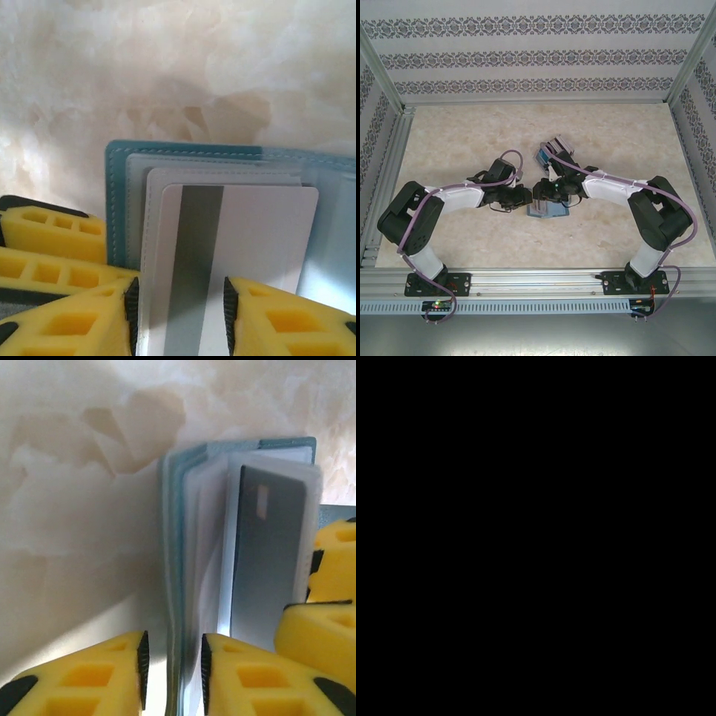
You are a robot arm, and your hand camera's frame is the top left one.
tool-frame planar TCP move to the card holder at x=121, y=193 = left by 2.2 cm / up by 2.2 cm
required lateral move for the whitish credit card at x=262, y=230 = right
the whitish credit card at x=262, y=230 forward distance from tips along the gripper's axis = 1.2 cm
remaining stroke from the fingertips to the card holder at x=121, y=193 = 2.5 cm
